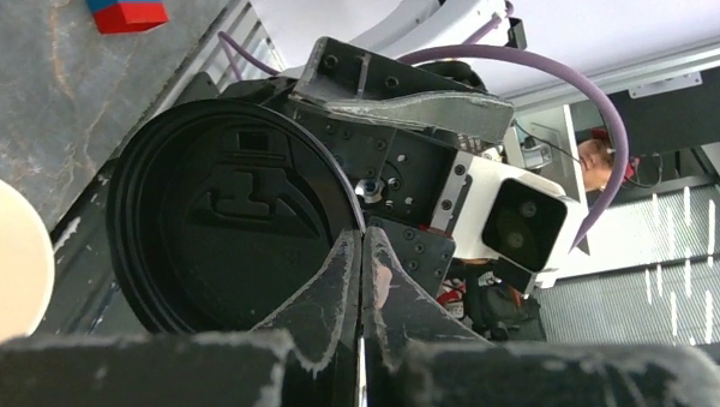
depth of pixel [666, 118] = 0.909 m
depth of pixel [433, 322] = 0.081 m
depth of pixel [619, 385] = 0.032 m
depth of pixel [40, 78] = 0.395 m
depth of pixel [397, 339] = 0.073 m
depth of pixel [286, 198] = 0.165 m
